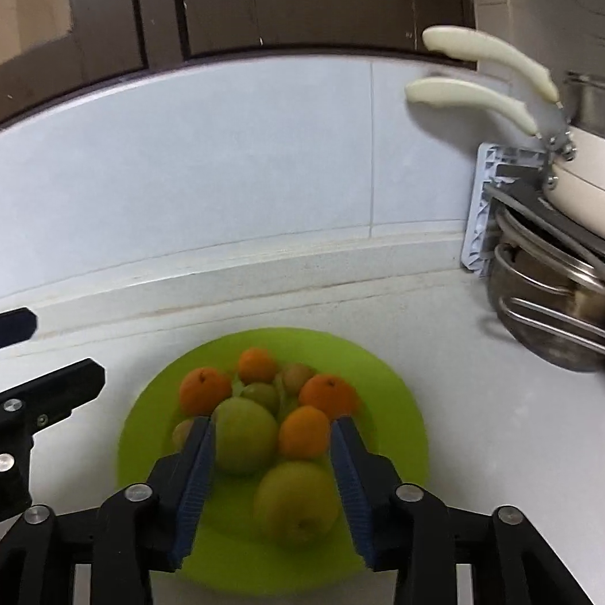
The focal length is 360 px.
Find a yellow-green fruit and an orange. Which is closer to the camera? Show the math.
Yellow-green fruit: at (297, 504), depth ≈ 16.9 cm
Orange: at (205, 387), depth ≈ 25.0 cm
Depths: 16.9 < 25.0
Closer: yellow-green fruit
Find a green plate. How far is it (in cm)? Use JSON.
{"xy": [231, 558], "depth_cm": 17.6}
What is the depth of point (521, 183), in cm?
28.5
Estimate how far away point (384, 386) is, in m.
0.260
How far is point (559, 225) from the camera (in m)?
0.220
